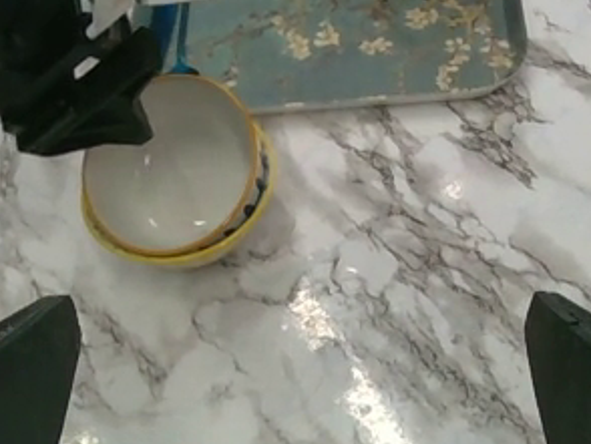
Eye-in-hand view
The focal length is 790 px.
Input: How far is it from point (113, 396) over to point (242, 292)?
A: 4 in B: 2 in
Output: A: 4 in
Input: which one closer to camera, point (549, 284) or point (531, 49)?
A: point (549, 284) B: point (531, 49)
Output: A: point (549, 284)
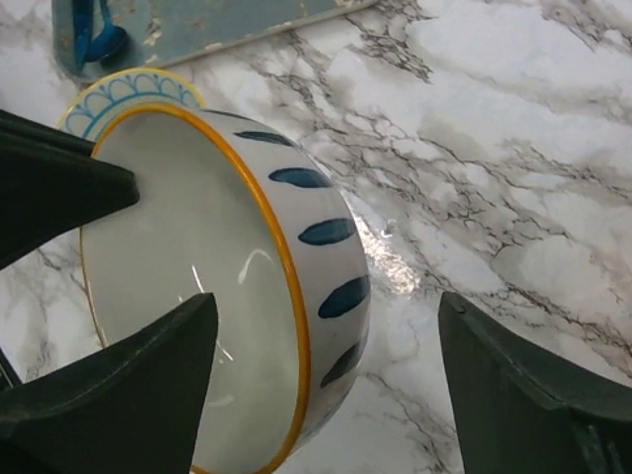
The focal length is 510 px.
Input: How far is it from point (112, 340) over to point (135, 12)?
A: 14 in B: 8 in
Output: A: 14 in
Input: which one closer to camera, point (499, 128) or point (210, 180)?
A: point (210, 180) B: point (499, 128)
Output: A: point (210, 180)
